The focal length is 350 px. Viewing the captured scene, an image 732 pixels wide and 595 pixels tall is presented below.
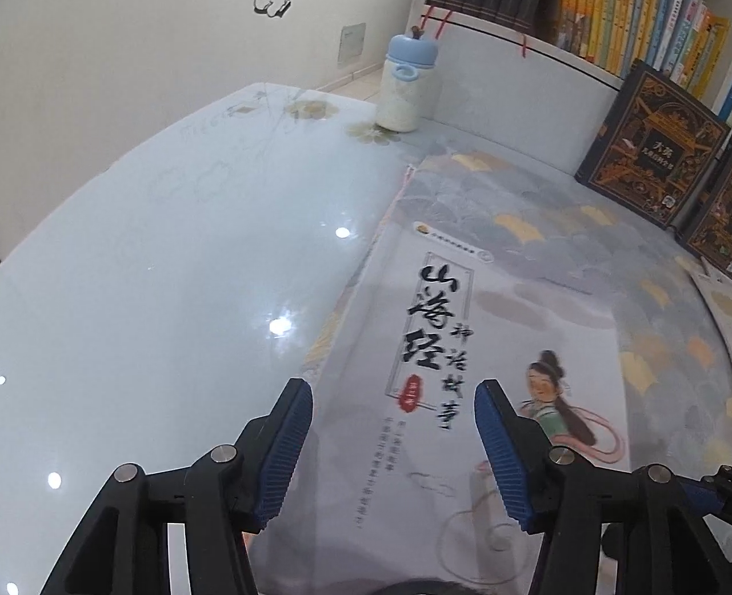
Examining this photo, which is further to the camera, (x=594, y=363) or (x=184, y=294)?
(x=184, y=294)

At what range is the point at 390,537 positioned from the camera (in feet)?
0.359

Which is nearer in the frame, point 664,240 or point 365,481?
point 365,481

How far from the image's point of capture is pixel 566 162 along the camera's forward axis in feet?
1.524

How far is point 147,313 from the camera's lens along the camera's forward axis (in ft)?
0.701

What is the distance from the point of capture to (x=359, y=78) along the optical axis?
280.0 cm

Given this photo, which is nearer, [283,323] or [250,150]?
[283,323]

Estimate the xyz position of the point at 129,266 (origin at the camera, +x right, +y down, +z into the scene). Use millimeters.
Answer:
(-194, -24, 238)

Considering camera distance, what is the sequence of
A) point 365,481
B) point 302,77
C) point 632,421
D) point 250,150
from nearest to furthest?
point 365,481 → point 632,421 → point 250,150 → point 302,77

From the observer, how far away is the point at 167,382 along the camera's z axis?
0.605 ft

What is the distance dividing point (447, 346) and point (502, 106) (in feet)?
1.478

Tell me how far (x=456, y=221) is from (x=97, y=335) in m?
0.314

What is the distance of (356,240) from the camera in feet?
0.934

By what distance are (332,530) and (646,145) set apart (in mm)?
590

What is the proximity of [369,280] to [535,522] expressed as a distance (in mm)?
144

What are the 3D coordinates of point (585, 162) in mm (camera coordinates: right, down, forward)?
(340, -214, 441)

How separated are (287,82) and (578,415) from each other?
236.5 cm

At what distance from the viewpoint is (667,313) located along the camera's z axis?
286mm

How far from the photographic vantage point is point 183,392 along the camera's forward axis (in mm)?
182

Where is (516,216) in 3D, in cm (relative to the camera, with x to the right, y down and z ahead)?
(16.0, -8.7, 34.4)

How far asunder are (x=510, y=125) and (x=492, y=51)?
0.123 m

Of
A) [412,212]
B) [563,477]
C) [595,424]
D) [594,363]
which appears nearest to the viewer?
[563,477]

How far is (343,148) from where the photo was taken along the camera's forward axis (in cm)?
39.8
